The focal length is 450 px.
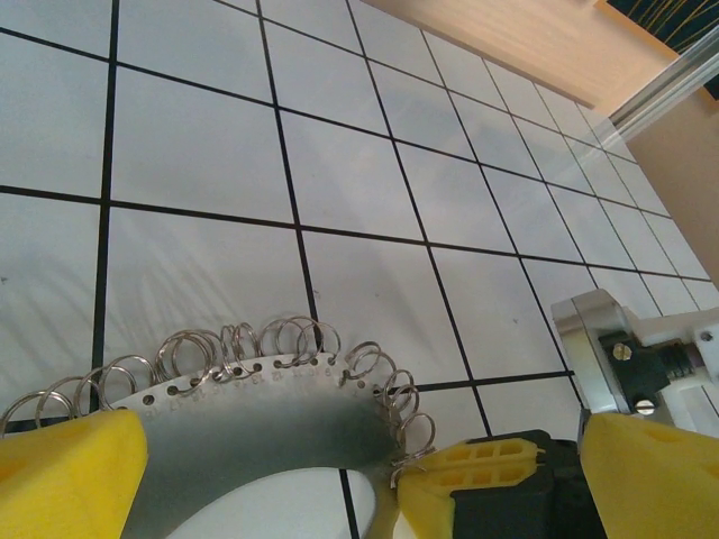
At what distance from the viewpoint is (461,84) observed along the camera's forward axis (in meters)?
0.479

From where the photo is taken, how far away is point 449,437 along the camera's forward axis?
24.2 centimetres

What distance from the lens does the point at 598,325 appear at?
0.500 feet

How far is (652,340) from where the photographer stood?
144 mm

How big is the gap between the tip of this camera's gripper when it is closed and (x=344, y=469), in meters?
0.122

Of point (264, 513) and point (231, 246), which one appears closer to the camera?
point (264, 513)

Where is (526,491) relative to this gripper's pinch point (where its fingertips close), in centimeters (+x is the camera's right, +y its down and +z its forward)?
(6.1, 4.7, 7.0)

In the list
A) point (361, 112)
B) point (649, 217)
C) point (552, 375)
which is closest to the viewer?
point (552, 375)

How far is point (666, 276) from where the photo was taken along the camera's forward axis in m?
0.507

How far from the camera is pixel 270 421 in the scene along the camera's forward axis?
0.196 metres

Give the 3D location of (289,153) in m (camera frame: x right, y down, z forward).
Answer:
(-0.044, -0.077, 0.289)

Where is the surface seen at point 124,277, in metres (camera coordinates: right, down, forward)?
(-0.103, 0.003, 0.195)

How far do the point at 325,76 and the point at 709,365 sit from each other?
0.316 metres

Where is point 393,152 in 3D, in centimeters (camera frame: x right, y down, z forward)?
(2.9, -9.4, 35.0)

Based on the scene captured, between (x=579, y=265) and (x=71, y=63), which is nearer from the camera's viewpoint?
(x=71, y=63)

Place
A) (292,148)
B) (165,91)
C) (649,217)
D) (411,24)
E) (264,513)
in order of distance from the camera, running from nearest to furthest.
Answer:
(264,513), (165,91), (292,148), (411,24), (649,217)

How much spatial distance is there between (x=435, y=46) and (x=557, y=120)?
200 millimetres

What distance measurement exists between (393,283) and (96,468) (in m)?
0.213

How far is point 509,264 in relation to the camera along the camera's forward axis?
35.4cm

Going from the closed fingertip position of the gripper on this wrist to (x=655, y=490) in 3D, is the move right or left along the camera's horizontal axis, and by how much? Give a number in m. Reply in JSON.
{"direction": "right", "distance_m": 0.048}

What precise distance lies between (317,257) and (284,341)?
5.8cm

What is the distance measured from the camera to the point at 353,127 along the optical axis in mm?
339

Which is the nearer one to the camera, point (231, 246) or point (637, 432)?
point (637, 432)

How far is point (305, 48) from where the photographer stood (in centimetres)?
35.9

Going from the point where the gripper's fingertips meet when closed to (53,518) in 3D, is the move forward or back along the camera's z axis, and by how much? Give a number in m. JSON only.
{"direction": "back", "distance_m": 0.026}

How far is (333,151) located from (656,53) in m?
0.622

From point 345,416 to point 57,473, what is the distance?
0.157m
